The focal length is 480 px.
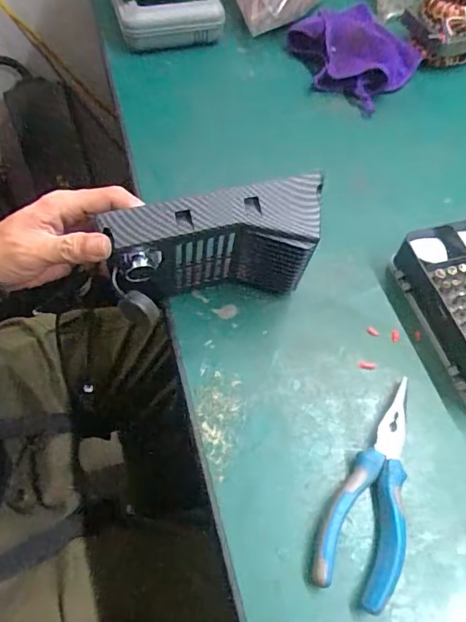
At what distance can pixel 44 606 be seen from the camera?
1.552ft

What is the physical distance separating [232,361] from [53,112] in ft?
2.725

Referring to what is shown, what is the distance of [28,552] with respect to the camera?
1.597 ft

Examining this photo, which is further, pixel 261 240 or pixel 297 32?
pixel 297 32

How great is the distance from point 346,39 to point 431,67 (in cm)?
13.2

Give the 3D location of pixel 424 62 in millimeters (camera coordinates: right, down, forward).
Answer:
(247, -320, 611)

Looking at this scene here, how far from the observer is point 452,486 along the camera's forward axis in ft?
1.156

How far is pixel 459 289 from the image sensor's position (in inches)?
15.17

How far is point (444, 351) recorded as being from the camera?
0.387 m

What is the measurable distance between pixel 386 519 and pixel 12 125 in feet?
3.289

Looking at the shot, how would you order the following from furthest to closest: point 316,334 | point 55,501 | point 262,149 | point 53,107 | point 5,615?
point 53,107 → point 262,149 → point 55,501 → point 5,615 → point 316,334

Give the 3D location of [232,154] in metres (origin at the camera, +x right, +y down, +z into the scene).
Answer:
(0.000, -0.243, 0.739)

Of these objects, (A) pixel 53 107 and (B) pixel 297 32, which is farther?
(A) pixel 53 107

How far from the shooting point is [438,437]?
0.368 meters

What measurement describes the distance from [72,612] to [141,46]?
24.65 inches

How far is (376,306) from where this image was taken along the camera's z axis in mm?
423

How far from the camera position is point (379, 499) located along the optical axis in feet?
1.092

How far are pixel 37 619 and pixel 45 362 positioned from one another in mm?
279

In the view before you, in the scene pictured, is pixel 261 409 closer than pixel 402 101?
Yes

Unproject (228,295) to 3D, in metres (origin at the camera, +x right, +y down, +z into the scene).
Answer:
(-0.004, -0.013, 0.414)

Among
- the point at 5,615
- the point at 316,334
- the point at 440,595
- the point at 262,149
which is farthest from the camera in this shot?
the point at 262,149

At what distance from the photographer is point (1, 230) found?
33.4cm

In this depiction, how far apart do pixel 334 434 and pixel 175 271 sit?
0.171m
